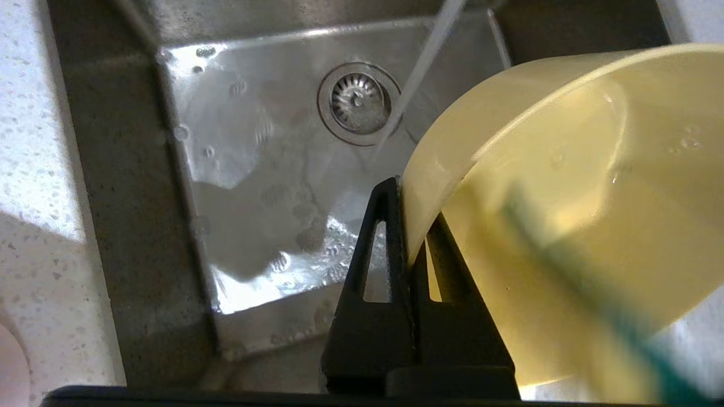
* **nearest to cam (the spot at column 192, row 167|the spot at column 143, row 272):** The spot at column 143, row 272.
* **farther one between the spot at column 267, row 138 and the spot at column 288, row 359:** The spot at column 267, row 138.
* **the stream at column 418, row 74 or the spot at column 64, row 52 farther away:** The stream at column 418, row 74.
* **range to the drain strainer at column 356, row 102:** 0.498 m.
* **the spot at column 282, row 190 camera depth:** 0.460 m.
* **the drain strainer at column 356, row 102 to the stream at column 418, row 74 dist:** 0.100 m.
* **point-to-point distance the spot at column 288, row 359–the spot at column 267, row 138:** 0.265 m.
